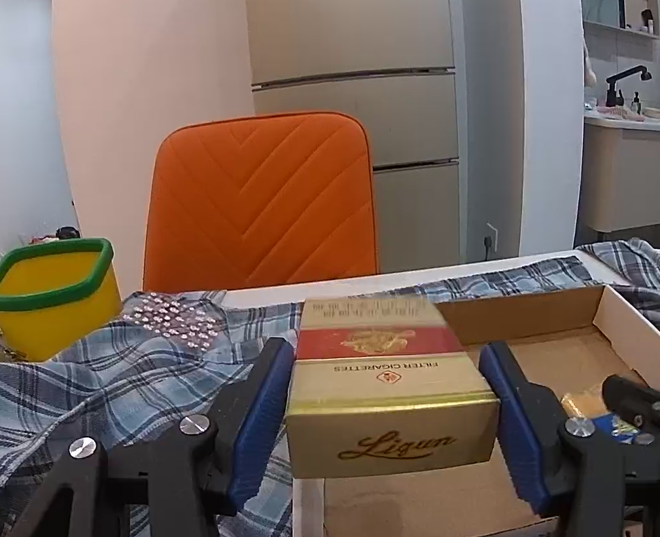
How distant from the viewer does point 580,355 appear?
0.263 metres

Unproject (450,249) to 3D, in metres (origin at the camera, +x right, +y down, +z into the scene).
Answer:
(0.342, -0.054, 1.109)

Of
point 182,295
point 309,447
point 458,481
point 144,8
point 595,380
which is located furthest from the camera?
point 144,8

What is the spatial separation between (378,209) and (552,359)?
0.817 m

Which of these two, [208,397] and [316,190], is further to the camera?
[316,190]

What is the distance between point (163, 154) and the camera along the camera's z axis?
543mm

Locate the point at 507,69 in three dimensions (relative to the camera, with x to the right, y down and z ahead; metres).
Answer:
(0.548, -0.629, 1.065)

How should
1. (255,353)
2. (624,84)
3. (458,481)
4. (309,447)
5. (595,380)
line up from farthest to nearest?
(624,84) → (255,353) → (595,380) → (458,481) → (309,447)

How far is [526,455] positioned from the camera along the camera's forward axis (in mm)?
73

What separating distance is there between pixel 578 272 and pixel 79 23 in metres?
1.801

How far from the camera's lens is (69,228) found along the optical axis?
2531 millimetres

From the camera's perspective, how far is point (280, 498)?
202 mm

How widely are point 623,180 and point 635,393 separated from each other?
4.549ft

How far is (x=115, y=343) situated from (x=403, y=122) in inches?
33.91

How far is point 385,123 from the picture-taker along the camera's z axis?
952mm

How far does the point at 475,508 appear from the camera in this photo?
0.175 meters

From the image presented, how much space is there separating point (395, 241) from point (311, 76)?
492 mm

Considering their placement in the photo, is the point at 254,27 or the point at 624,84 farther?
the point at 624,84

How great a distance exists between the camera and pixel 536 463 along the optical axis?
6.7 cm

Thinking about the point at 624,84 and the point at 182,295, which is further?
the point at 624,84

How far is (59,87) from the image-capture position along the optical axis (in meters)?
1.258

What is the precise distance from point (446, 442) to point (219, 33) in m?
1.526

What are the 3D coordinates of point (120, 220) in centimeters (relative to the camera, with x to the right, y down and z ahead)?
(-88.9, -18.6, 152.5)
